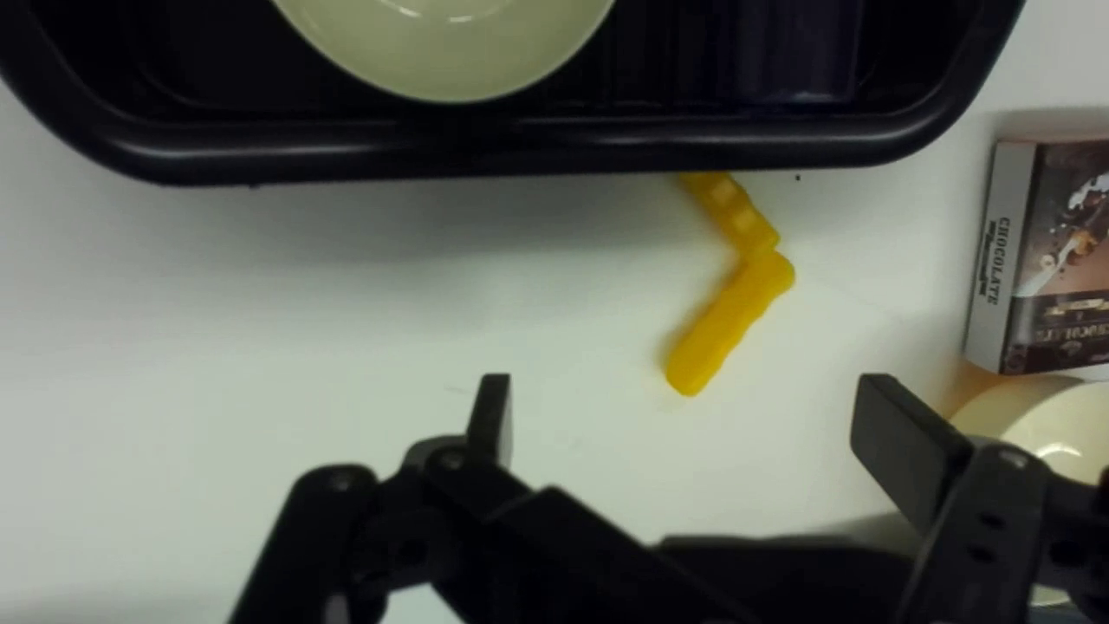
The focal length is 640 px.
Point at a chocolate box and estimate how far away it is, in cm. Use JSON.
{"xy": [1058, 261], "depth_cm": 19.5}
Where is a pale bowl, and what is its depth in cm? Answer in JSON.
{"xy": [450, 52], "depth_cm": 15.1}
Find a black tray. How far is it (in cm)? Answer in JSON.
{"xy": [467, 156], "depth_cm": 15.1}
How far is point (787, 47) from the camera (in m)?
0.15
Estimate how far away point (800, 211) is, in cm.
19.8
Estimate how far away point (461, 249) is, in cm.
18.5
